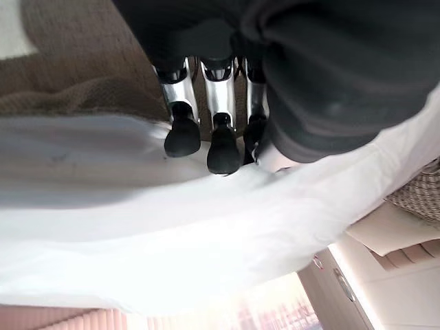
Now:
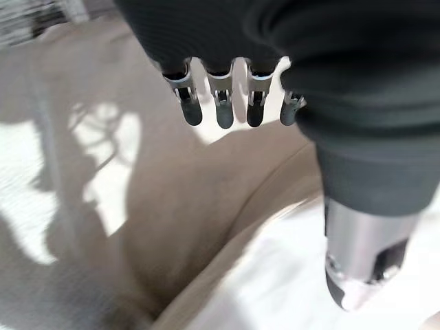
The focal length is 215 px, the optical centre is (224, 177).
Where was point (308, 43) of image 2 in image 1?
on the gripper
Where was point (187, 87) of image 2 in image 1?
moved
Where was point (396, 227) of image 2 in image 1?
moved
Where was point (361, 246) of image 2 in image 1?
moved
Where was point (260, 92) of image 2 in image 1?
moved
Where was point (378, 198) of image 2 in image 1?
moved
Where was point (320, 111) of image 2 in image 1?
on the gripper
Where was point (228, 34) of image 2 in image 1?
on the gripper
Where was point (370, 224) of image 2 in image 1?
moved
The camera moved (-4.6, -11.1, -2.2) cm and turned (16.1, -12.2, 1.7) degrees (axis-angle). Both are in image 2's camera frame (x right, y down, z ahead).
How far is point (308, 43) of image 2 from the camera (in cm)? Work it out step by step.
Match in image 1: it moves with the camera, so can't triangulate
Depth by eye ≈ 5.5 cm
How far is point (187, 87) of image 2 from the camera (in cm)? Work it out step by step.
Match in image 1: it moved, so can't triangulate
Depth by eye ≈ 13.2 cm
